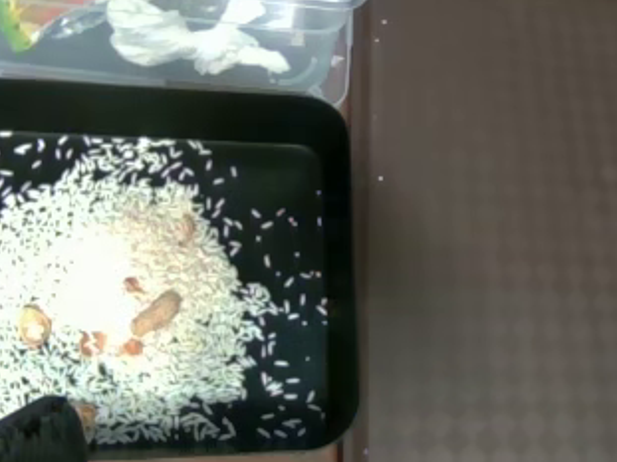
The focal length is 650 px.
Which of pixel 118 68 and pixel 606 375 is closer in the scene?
pixel 606 375

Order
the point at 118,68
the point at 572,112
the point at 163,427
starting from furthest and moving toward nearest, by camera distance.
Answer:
the point at 572,112 > the point at 118,68 > the point at 163,427

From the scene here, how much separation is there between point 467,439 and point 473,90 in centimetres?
22.1

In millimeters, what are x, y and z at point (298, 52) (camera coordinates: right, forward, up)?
(-5, 373, 104)

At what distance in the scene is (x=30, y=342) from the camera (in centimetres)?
33.2

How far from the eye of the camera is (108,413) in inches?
12.83

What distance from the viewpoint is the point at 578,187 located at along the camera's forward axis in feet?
1.314

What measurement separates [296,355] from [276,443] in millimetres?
44

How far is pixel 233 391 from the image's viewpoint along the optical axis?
335mm

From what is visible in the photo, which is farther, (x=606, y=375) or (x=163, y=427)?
(x=606, y=375)

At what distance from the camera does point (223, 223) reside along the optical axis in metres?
0.367

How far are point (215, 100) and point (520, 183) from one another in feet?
0.635

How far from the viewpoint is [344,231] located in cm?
34.8

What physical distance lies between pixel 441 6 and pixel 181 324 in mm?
278

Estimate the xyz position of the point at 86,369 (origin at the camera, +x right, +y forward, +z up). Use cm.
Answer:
(-10.8, 33.2, -6.8)

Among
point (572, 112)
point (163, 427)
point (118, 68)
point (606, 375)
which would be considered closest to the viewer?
point (163, 427)

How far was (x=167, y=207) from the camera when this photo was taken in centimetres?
36.5

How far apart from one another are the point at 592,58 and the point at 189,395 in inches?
13.82

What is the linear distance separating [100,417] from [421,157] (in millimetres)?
228

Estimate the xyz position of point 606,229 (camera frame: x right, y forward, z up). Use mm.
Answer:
(189, 392, 1)

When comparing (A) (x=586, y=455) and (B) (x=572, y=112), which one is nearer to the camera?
(A) (x=586, y=455)

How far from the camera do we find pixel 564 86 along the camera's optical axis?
42.9 cm

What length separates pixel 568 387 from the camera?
1.156 ft
